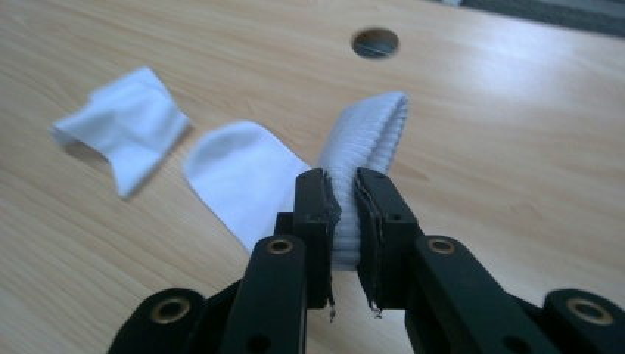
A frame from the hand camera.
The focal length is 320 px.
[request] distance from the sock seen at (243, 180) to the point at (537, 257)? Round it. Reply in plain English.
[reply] The distance of the sock seen at (243, 180) from the point at (537, 257) is about 23 cm.
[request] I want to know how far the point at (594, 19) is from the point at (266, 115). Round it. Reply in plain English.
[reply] Going straight from the point at (594, 19) to the point at (266, 115) covers 36 cm.
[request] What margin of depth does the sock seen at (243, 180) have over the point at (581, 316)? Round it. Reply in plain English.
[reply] Along the optical axis, the sock seen at (243, 180) is offset behind the point at (581, 316) by 22 cm.
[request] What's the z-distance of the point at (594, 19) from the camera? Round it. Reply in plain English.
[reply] From the viewpoint of this photo, the point at (594, 19) is 34 cm away.
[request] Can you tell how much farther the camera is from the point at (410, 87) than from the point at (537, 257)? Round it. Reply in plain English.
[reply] The extra depth of the point at (410, 87) over the point at (537, 257) is 8 cm.
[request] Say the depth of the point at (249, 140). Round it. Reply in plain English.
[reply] The camera sees the point at (249, 140) at a depth of 29 cm.
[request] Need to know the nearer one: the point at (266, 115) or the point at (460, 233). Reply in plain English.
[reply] Between the point at (266, 115) and the point at (460, 233), the one closer to the camera is the point at (460, 233).
